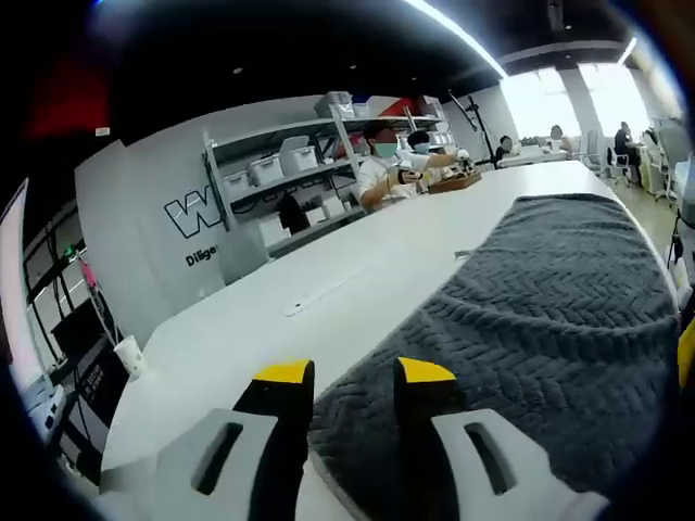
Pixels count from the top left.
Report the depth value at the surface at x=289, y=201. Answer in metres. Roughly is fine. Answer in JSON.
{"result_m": 2.5}
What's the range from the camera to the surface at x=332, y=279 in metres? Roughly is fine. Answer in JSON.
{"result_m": 0.5}
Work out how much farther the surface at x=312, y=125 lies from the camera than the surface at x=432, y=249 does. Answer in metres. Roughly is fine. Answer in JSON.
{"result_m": 1.8}
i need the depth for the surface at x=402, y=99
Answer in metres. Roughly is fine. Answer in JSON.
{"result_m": 3.8}
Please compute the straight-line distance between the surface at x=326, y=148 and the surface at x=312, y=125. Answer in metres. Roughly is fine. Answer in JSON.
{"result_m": 0.6}
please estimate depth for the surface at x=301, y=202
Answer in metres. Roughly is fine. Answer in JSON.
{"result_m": 2.7}
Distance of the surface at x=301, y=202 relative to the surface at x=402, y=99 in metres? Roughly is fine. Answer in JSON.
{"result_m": 3.3}
